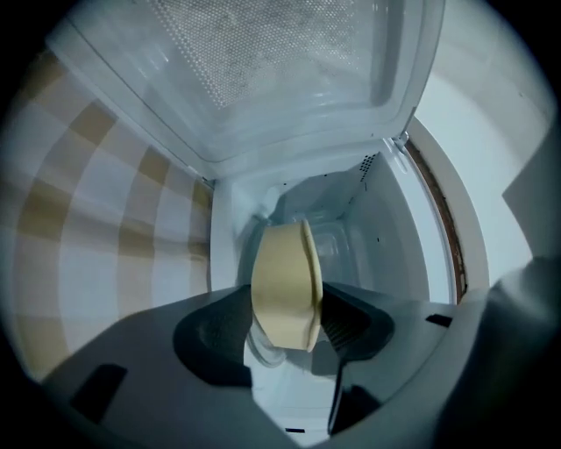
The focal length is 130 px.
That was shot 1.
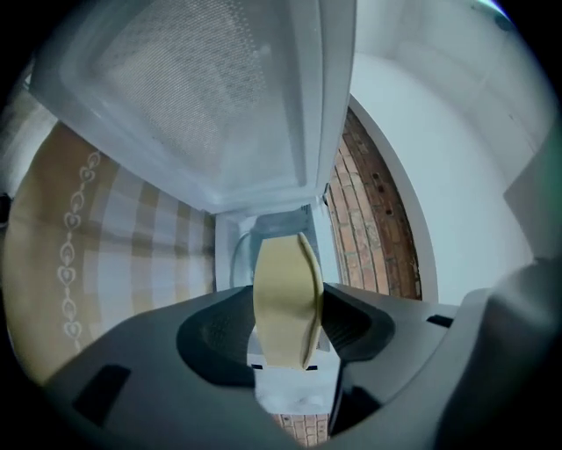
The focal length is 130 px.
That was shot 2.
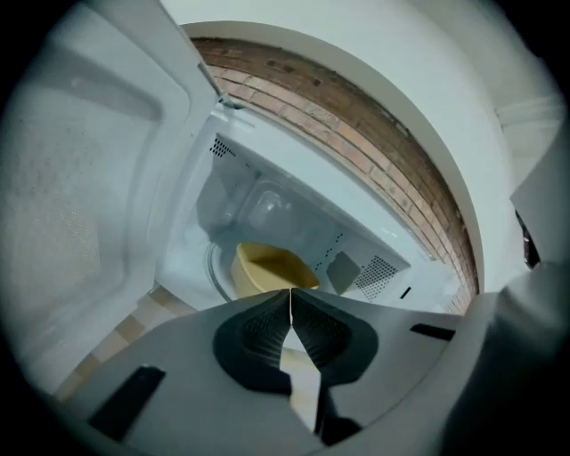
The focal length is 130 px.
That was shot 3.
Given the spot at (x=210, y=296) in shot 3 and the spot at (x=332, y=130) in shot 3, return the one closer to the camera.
the spot at (x=210, y=296) in shot 3
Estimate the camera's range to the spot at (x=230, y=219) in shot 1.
about 14.2 cm
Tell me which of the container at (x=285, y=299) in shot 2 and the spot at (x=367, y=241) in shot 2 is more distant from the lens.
the spot at (x=367, y=241) in shot 2
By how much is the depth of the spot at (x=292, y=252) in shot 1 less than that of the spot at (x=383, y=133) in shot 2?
39.0 cm
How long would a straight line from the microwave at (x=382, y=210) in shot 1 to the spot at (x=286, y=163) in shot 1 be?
about 13.9 cm
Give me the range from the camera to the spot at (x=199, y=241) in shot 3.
about 21.8 cm
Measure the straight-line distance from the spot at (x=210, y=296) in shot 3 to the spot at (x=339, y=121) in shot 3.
about 58.6 cm
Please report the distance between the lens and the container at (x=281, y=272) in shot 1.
about 8.5 cm
